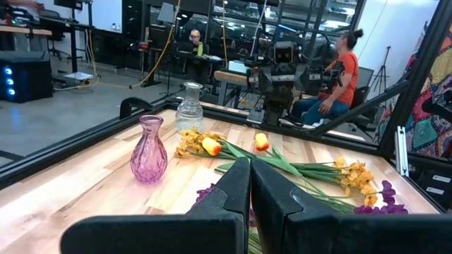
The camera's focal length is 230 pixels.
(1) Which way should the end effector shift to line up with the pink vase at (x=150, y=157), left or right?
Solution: Pretty sure it's left.
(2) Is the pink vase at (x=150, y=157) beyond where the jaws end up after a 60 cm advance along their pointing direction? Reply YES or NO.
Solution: NO
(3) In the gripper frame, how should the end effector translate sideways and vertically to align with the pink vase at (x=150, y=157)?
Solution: The gripper should go 13.7 cm left and 11.3 cm down.
